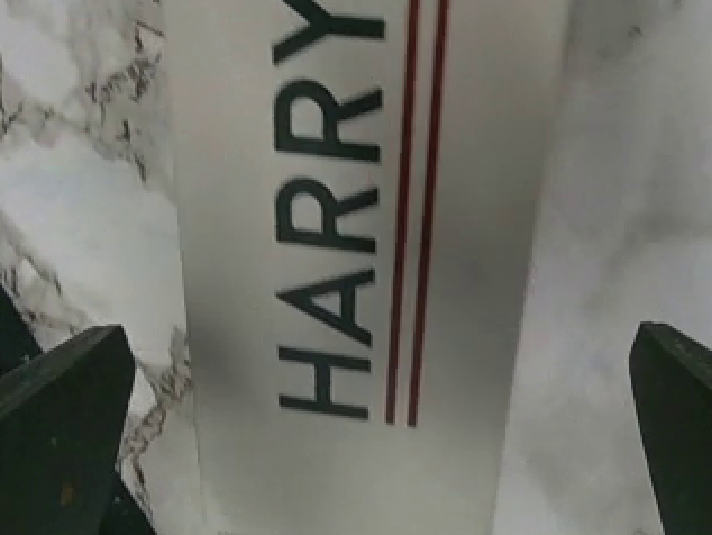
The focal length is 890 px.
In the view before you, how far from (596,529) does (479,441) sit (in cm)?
6.9

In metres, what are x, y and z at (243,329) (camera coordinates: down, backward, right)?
(0.010, -0.151, -0.019)

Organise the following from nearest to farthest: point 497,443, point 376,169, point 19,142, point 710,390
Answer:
point 710,390
point 376,169
point 497,443
point 19,142

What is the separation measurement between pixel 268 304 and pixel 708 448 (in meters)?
0.072

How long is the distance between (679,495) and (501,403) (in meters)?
0.035

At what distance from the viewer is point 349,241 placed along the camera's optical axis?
0.138 meters

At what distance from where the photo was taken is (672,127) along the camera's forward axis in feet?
0.498

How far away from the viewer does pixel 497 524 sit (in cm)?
21.0

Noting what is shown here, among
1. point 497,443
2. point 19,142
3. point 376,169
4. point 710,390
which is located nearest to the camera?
point 710,390

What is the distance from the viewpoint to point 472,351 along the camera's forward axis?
144 mm

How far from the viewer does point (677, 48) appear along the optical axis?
145 millimetres

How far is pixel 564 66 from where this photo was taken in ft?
0.492

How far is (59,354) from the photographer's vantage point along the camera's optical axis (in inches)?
5.20

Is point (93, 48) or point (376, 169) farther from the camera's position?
point (93, 48)

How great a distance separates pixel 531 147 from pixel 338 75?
29 mm

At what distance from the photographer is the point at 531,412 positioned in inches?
7.52

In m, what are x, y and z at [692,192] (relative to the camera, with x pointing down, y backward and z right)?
(-0.014, -0.157, 0.062)

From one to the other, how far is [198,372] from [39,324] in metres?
0.066

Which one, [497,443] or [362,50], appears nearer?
[362,50]

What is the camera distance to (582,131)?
0.156 metres

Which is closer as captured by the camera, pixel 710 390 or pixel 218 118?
pixel 710 390

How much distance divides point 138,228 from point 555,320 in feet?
0.290

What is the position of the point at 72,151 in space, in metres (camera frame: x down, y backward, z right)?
(-0.023, -0.181, -0.057)
